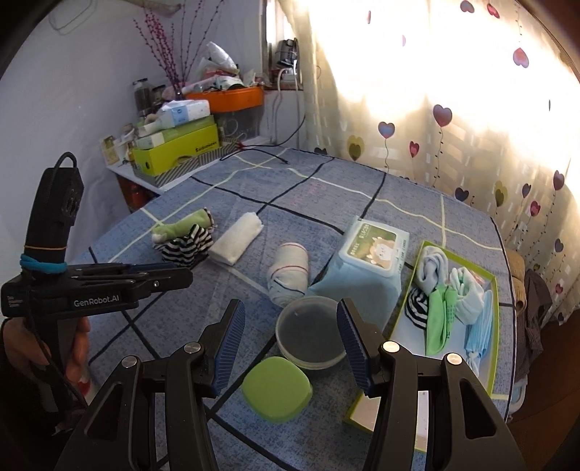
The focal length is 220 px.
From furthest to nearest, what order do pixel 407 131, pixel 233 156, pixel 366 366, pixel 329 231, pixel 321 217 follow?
pixel 233 156
pixel 407 131
pixel 321 217
pixel 329 231
pixel 366 366

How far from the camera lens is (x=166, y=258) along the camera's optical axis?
11.74 inches

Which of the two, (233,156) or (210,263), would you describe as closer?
(210,263)

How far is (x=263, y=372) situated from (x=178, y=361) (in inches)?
4.24

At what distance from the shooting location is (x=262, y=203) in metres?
0.43

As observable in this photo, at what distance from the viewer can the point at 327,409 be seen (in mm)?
173

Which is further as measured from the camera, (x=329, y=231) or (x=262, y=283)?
(x=329, y=231)

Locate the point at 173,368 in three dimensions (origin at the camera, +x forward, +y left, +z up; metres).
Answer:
(0.062, 0.040, -0.042)

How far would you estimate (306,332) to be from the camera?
184 millimetres

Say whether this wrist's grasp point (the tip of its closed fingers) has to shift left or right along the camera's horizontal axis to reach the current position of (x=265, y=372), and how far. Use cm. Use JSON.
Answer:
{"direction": "left", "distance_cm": 2.0}

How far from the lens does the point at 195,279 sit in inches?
11.48

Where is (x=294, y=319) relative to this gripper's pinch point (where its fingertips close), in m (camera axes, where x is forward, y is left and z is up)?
(0.064, -0.003, -0.029)

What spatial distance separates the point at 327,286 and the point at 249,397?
0.13 metres

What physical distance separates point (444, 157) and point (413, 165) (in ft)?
0.34

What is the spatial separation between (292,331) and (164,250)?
23.0 centimetres

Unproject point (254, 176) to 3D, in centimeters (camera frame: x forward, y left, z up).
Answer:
(51.4, 8.4, 16.9)

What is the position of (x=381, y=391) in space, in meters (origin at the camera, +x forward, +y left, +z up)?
(0.062, -0.033, -0.051)

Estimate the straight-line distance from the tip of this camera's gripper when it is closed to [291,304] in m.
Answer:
0.07

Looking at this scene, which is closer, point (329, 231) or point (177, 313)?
point (177, 313)

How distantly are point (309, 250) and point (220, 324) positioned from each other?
0.25 meters

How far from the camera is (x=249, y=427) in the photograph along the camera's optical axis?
0.16 metres

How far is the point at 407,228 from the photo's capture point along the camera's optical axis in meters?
0.37

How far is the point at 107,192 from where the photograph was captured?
2.821ft

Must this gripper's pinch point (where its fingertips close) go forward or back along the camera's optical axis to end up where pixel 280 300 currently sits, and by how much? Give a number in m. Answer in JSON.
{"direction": "forward", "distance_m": 0.114}

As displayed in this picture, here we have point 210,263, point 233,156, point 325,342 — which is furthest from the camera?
point 233,156

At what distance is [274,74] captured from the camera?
639 millimetres

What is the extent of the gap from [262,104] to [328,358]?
86.1 cm
